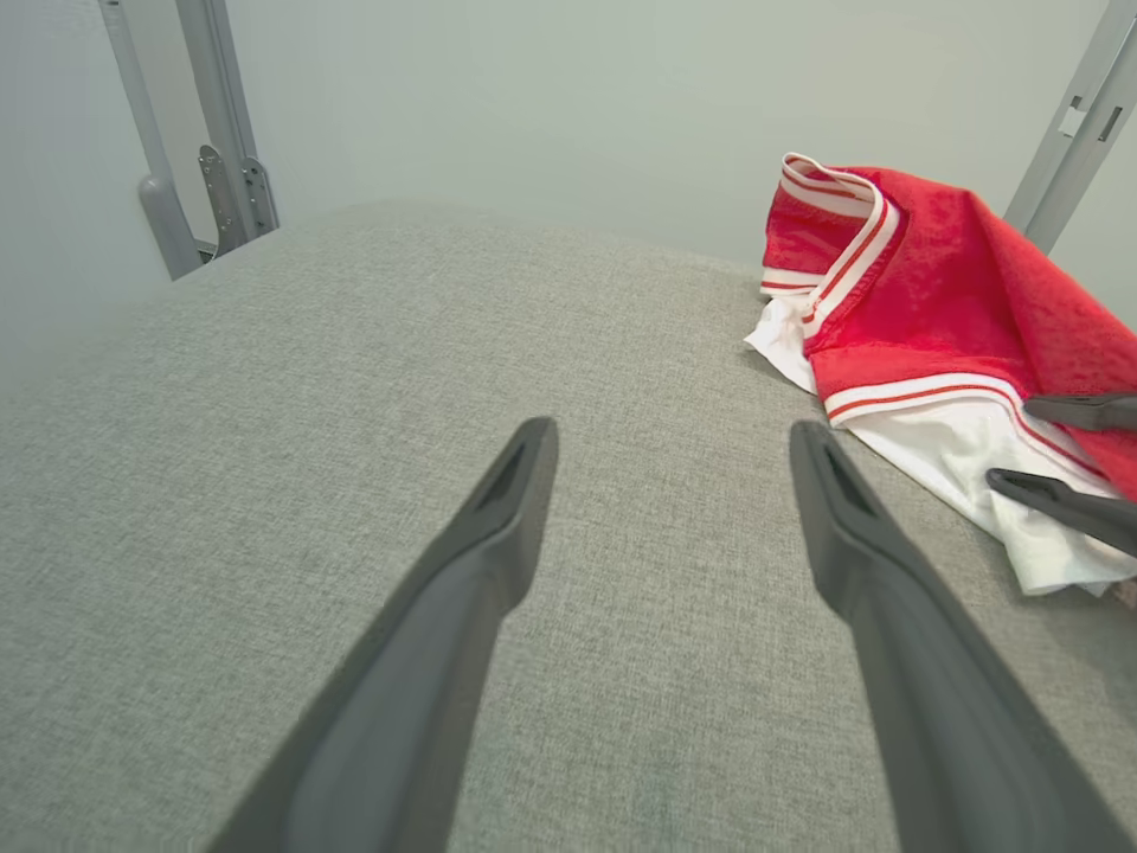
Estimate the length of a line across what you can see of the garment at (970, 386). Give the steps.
True size ~ 10.9 cm
Edges: (900, 468), (1066, 276)
Apparent size = sqrt((1066 - 900)**2 + (468 - 276)**2) = 254 px
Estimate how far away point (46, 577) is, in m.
0.176
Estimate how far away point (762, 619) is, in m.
0.196
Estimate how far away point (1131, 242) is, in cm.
64.0
